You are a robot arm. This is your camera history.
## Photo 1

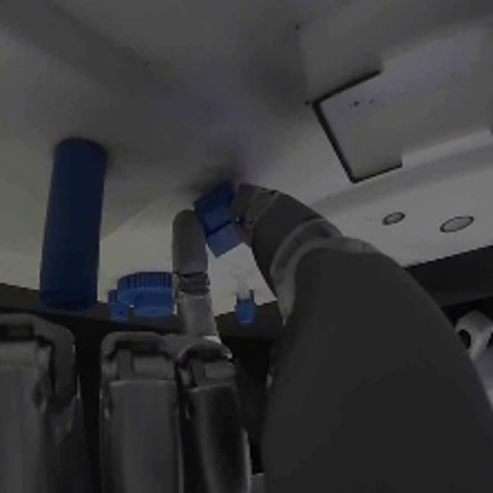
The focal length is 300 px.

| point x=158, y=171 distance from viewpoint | 9.5 cm |
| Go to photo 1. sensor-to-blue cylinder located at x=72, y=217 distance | 7.0 cm |
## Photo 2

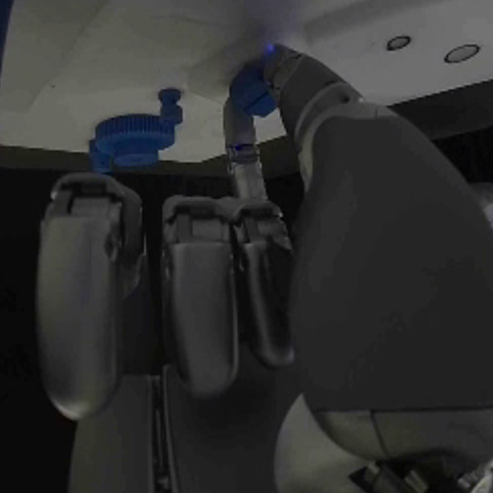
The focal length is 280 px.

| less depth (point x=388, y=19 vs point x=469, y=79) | Point x=388, y=19 |
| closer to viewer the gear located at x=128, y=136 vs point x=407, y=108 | The gear located at x=128, y=136 |
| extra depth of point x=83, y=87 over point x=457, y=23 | 4.3 cm |
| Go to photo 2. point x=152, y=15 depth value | 8.3 cm |
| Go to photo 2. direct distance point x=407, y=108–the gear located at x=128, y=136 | 25.9 cm |
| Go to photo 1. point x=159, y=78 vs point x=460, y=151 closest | Point x=159, y=78 |
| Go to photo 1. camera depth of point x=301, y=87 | 8.7 cm |
